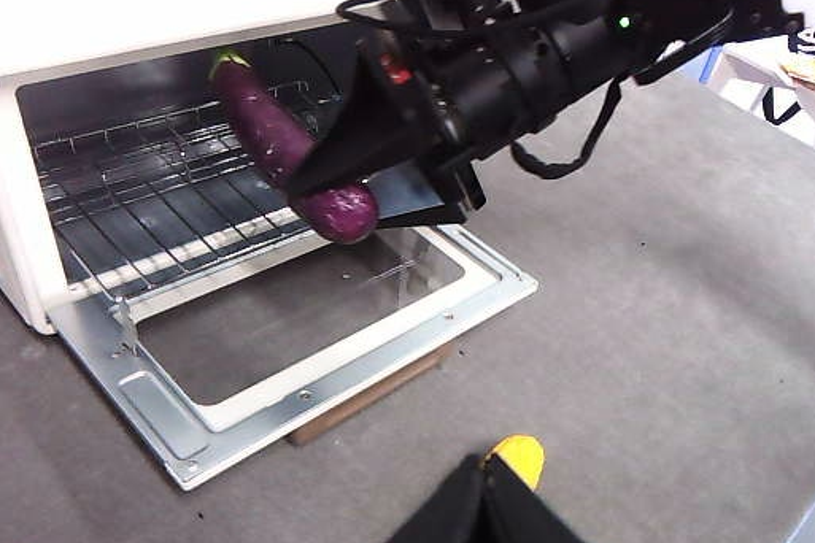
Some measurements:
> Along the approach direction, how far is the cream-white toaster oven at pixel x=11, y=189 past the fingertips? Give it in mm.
278 mm
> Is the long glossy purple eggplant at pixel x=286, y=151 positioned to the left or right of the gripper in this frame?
left
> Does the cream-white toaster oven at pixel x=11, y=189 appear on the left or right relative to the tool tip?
left
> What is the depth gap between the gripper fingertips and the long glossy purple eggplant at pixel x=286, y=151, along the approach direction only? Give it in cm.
32.4 cm
